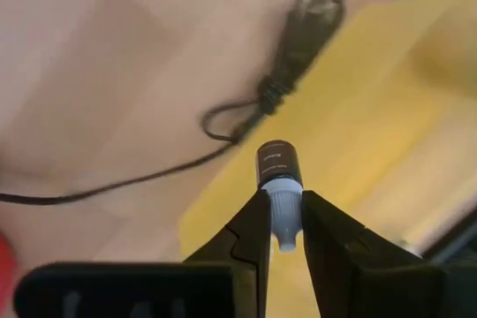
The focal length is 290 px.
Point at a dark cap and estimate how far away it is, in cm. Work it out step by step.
Pixel: (277, 161)
Edges: (256, 165), (298, 161)
Size in the image = √((298 - 256)² + (165 - 161)²) = 42 px
Physical size ≈ 1.7 cm
Depth = focal length · physical size / size in the image = 290 · 1.7 / 42 = 11.7 cm
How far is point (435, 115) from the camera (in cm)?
28.7
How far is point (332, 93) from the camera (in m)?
0.23
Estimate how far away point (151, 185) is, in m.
0.21
